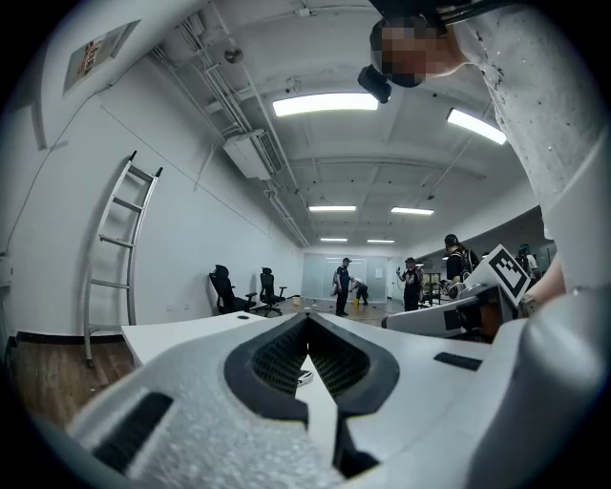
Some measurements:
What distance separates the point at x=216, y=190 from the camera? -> 2.19 m
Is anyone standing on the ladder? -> No, nobody is on the ladder.
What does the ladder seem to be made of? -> The ladder seems to be made of metal.
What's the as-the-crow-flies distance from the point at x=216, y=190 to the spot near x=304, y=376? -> 2.77 m
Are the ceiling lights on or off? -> The ceiling lights are on.
